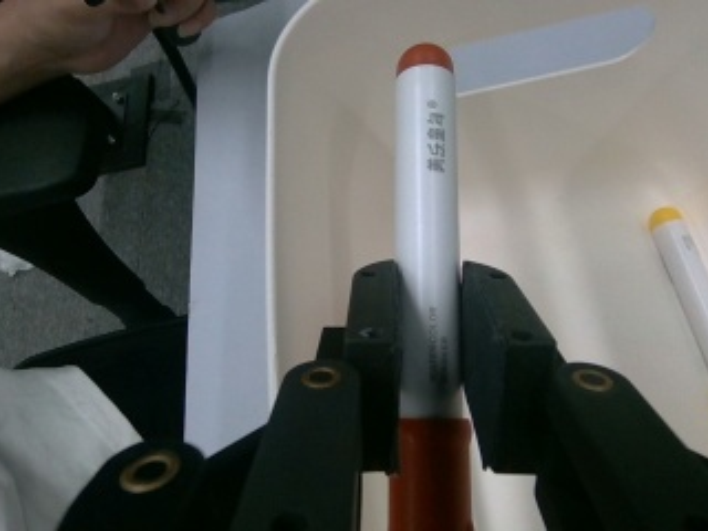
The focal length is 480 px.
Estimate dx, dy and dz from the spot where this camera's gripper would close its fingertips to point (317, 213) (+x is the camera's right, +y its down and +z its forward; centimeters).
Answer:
(-2.6, -2.3, 4.0)

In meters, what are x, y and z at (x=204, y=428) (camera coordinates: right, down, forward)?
(-0.079, 0.087, 0.260)

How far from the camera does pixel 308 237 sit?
14.1 centimetres

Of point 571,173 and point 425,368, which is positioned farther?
point 571,173

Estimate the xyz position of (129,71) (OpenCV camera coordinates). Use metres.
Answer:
(-0.656, -0.568, 1.438)

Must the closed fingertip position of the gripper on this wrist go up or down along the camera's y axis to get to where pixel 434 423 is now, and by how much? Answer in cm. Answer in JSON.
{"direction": "down", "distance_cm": 2.2}

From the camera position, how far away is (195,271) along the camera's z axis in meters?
0.297

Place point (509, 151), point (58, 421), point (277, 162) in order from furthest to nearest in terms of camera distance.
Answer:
1. point (58, 421)
2. point (509, 151)
3. point (277, 162)

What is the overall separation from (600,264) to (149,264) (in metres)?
1.104

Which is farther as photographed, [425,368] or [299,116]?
[299,116]

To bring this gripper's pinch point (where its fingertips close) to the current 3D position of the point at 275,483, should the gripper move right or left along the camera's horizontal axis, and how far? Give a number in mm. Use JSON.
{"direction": "left", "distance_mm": 23}

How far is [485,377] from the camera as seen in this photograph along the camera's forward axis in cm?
7.9

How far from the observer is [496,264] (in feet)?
0.816

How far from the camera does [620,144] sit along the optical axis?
225 mm

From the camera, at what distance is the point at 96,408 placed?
0.365 meters

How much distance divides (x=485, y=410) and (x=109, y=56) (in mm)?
337

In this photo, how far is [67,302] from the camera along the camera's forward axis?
3.819 feet

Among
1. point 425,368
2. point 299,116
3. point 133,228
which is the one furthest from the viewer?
point 133,228

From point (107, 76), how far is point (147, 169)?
1.310 ft

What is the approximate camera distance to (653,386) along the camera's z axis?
0.209 metres

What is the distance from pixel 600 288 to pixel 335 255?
0.482ft

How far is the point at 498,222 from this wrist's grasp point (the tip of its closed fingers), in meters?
0.159

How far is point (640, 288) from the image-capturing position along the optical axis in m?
0.226

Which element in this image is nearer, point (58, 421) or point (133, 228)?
point (58, 421)

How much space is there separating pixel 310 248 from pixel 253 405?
14.8 cm

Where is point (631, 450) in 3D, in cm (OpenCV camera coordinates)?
(3.1, 2.0, 5.1)

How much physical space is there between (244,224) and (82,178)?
114 mm
